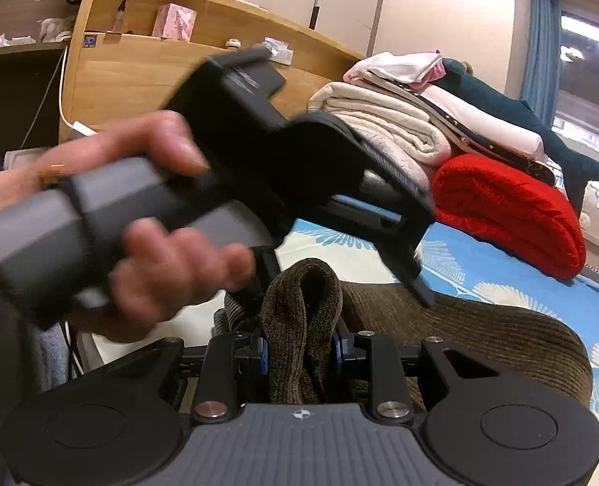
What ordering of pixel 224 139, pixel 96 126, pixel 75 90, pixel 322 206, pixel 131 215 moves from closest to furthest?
1. pixel 131 215
2. pixel 224 139
3. pixel 322 206
4. pixel 75 90
5. pixel 96 126

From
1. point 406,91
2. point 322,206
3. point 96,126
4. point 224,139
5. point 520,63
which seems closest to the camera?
point 224,139

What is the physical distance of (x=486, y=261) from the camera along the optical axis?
0.689m

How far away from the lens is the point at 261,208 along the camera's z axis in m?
0.164

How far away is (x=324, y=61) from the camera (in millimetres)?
1256

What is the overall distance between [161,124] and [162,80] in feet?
3.118

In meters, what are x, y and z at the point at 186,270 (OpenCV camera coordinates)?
(-0.045, 0.011, 0.116)

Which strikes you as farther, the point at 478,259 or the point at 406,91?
the point at 406,91

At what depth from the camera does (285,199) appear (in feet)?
0.544

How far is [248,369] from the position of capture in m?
0.089

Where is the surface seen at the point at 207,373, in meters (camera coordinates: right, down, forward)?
(-0.024, 0.033, 0.071)

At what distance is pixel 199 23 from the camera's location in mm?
844

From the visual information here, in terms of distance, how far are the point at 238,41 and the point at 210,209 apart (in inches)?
44.86

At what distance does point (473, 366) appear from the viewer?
0.072 metres

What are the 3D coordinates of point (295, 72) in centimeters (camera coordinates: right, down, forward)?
(-1.6, -71.6, 114.7)

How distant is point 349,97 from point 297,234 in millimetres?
847

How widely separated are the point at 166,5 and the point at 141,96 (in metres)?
0.337

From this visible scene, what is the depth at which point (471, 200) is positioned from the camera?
853 mm

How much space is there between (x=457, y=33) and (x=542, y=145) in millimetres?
885

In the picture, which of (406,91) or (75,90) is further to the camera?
(406,91)

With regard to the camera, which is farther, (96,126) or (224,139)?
(96,126)

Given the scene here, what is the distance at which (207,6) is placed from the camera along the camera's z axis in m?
0.810

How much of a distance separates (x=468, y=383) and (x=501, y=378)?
10 millimetres
